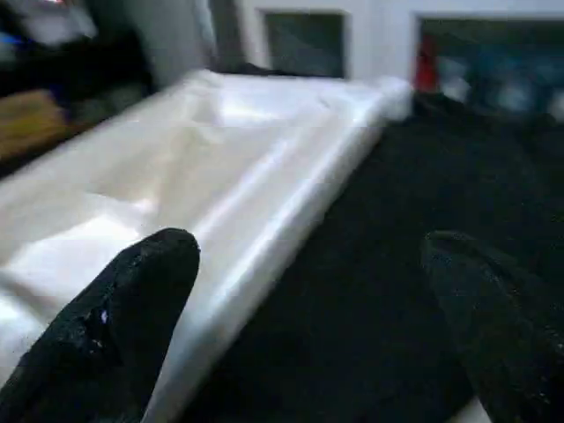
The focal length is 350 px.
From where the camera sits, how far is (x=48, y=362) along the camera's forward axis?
5.7 centimetres

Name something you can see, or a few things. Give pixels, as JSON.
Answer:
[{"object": "tabletop", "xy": [220, 167]}]

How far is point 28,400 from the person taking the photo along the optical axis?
0.180 ft

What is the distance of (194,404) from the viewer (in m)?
0.200

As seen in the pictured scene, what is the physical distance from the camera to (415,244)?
28.1 centimetres

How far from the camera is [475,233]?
28.2 cm

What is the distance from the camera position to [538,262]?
10.02 inches
